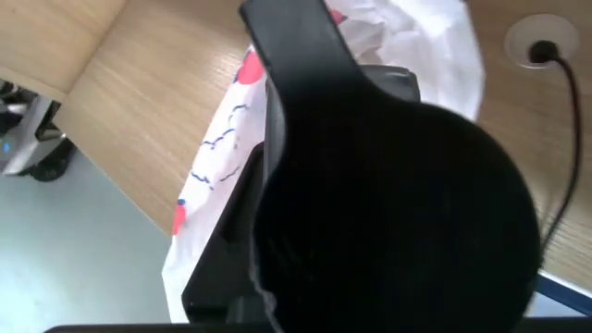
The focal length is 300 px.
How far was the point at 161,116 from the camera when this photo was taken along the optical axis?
0.391 meters

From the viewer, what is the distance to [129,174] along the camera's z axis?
38.0cm

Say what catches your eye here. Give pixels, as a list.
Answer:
- bag (231, 139)
- black mass (388, 203)

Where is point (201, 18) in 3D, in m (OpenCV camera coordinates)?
(-0.131, -0.206, 0.421)

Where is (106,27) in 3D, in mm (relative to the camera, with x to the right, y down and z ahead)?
(-308, -226, 493)

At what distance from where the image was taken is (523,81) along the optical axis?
27.1 cm

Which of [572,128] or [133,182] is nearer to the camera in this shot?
[572,128]

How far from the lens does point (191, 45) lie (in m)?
0.411

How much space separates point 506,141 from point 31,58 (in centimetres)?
63.5

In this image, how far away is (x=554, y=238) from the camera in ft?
0.760

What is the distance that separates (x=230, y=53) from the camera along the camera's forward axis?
0.384 meters

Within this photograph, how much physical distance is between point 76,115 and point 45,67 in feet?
0.353

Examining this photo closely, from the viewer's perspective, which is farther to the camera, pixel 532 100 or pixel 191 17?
pixel 191 17

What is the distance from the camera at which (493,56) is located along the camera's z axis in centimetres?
28.5

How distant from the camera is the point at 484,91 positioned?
0.279m

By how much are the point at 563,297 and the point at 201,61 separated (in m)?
0.433

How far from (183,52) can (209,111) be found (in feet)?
0.365

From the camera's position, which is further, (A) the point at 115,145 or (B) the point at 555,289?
(A) the point at 115,145
